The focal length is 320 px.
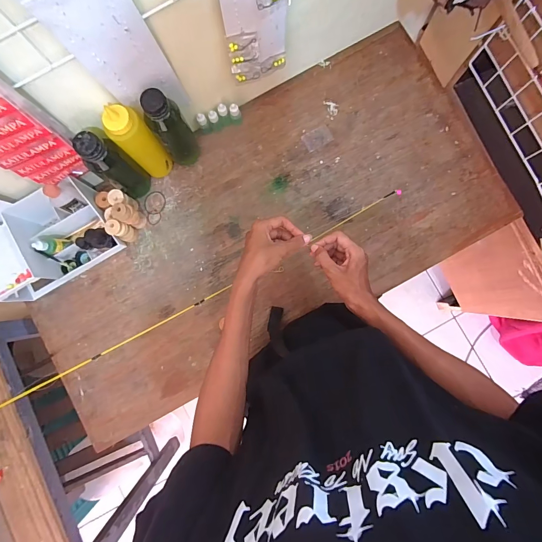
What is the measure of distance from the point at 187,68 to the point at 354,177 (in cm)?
37.2

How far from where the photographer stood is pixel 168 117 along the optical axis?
53.6 centimetres

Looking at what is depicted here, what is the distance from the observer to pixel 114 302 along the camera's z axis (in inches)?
26.60

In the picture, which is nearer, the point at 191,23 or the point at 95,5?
the point at 95,5

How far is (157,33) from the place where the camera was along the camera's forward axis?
449 millimetres

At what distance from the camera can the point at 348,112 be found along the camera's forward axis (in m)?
0.685

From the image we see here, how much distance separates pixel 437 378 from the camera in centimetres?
41.6

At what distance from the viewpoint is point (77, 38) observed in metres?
0.388

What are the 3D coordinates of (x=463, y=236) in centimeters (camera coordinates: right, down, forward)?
(39.4, -7.0, 66.3)

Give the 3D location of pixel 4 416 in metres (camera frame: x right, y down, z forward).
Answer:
(-0.477, 0.260, 0.579)

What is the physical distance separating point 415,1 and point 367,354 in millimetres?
741

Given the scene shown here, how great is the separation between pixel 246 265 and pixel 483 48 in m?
0.645

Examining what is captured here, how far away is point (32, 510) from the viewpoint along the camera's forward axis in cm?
56.5

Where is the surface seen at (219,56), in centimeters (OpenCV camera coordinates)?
(-8.7, -36.1, 54.5)

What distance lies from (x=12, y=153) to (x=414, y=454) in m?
0.626

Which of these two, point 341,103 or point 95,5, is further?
point 341,103

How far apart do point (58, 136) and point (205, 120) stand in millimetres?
273

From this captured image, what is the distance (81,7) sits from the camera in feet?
1.181

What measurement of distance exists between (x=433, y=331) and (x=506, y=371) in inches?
11.75

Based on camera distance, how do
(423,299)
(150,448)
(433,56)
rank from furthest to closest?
(423,299), (150,448), (433,56)

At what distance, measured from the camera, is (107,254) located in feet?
2.223

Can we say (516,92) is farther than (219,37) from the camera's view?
Yes

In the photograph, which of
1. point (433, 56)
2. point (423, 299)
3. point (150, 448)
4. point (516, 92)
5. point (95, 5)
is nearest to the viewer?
point (95, 5)
